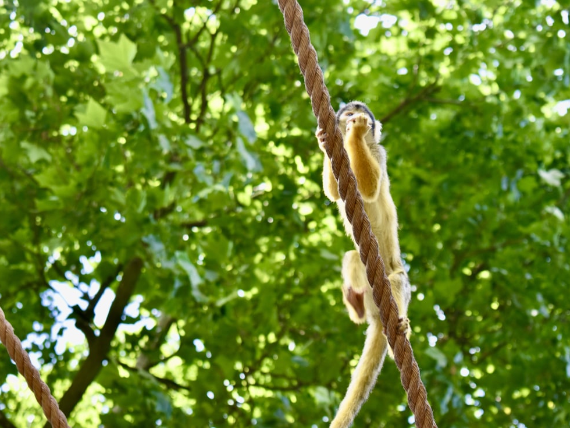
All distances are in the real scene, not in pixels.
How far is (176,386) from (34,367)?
14.2 feet

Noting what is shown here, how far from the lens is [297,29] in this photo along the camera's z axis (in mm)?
2783

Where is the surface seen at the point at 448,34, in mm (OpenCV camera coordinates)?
(1780, -1961, 7328)

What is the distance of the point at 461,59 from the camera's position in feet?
24.1

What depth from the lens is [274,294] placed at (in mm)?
6559

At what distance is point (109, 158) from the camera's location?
5.51 m

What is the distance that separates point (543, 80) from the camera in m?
6.86

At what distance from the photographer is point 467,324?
7.76 metres

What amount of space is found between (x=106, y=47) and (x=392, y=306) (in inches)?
122

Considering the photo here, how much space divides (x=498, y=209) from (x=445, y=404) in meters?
2.48

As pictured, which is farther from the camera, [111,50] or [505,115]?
[505,115]

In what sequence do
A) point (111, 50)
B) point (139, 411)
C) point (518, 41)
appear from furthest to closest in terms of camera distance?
1. point (518, 41)
2. point (139, 411)
3. point (111, 50)

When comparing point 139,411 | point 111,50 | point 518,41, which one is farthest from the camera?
point 518,41

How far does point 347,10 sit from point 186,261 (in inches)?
120

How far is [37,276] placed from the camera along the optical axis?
673cm

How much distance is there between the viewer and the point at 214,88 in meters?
7.41

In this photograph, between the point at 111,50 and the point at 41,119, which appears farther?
the point at 41,119

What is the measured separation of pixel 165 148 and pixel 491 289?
14.1 feet

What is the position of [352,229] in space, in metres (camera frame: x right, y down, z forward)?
(0.29, 0.06, 2.86)

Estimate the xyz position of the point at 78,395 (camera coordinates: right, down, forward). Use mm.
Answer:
(-1984, 1741, 6465)

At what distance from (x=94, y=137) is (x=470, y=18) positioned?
13.1 feet

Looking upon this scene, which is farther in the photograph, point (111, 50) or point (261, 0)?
point (261, 0)

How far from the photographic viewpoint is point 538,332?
7.35 meters
